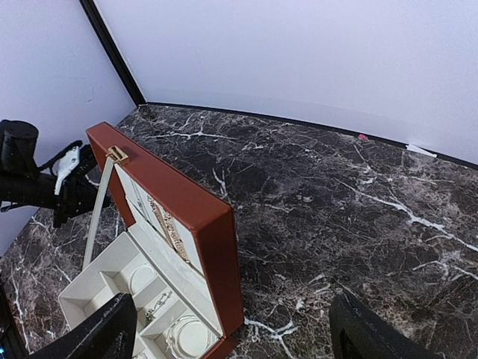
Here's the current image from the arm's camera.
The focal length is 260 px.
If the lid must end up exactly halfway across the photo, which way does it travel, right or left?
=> right
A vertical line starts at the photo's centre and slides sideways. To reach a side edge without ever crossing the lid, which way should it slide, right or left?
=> right
